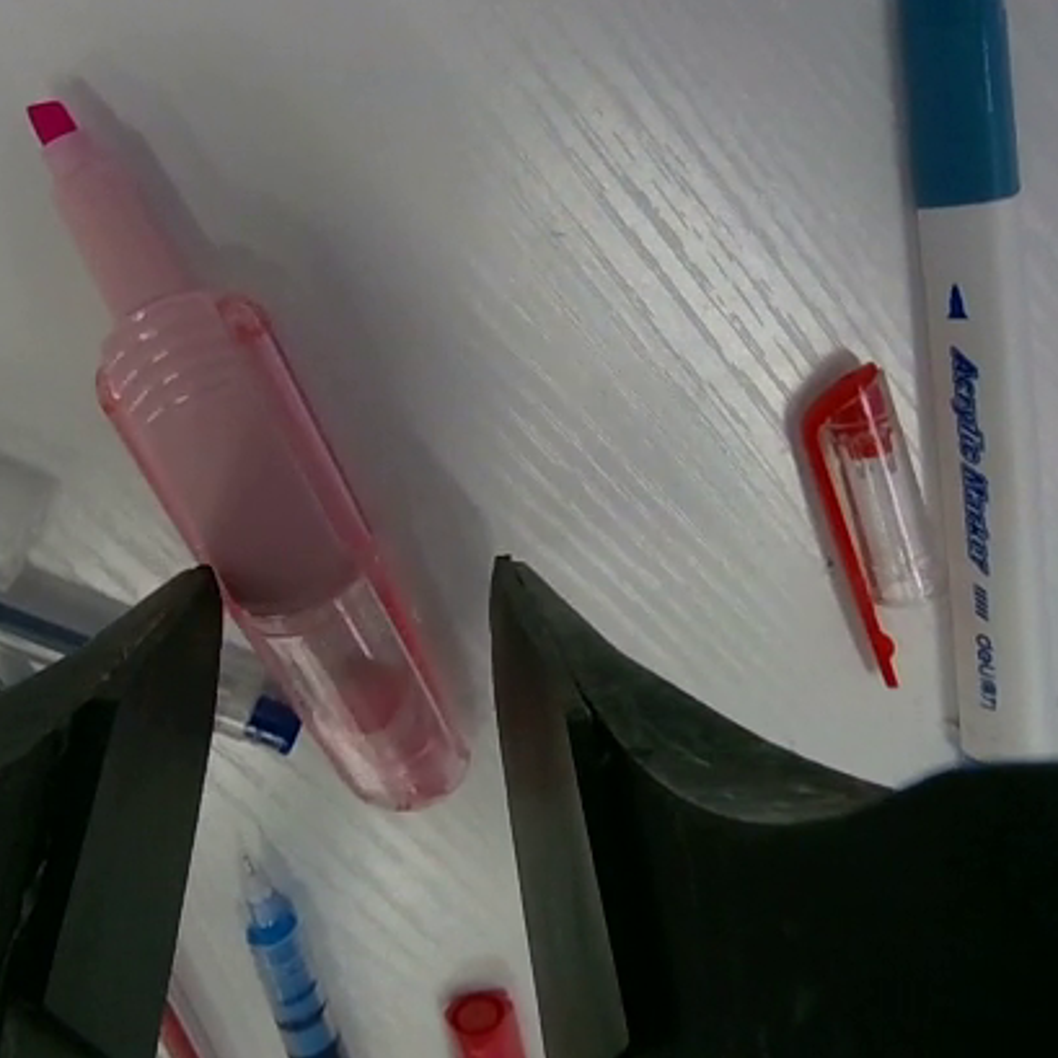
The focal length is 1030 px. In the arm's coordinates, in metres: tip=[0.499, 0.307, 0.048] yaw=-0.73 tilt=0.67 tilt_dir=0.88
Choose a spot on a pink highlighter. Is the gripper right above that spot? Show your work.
Pink highlighter: pixel (197, 391)
Where the gripper would land: (355, 581)
Offset right in the image ≈ -0.021 m
Offset up in the image ≈ 0.028 m
Image right, in the arm's axes = (cos(yaw), sin(yaw)) = (cos(-0.73), sin(-0.73)) = (0.745, -0.667)
Image up, in the arm's axes = (-sin(yaw), cos(yaw)) = (0.667, 0.745)
Move = offset right * image right + offset up * image up = -0.021 * (0.745, -0.667) + 0.028 * (0.667, 0.745) = (0.003, 0.035) m
New position = tip + move = (0.499, 0.307) + (0.003, 0.035) = (0.502, 0.342) m
Distance to move = sqrt(0.003^2 + 0.035^2) = 0.035 m
Lined up (within 0.02 m)? 0.035 >= 0.02, so no
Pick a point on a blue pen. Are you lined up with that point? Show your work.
Blue pen: pixel (296, 997)
Where the gripper would land: (355, 581)
Offset right in the image ≈ -0.012 m
Offset up in the image ≈ -0.079 m
Image right, in the arm's axes = (cos(yaw), sin(yaw)) = (cos(-0.73), sin(-0.73)) = (0.745, -0.667)
Image up, in the arm's axes = (-sin(yaw), cos(yaw)) = (0.667, 0.745)
Move = offset right * image right + offset up * image up = -0.012 * (0.745, -0.667) + (-0.079) * (0.667, 0.745) = (-0.062, -0.051) m
New position = tip + move = (0.499, 0.307) + (-0.062, -0.051) = (0.437, 0.256) m
Distance to move = sqrt((-0.062)^2 + (-0.051)^2) = 0.080 m
Lined up (within 0.02 m)? 0.080 >= 0.02, so no
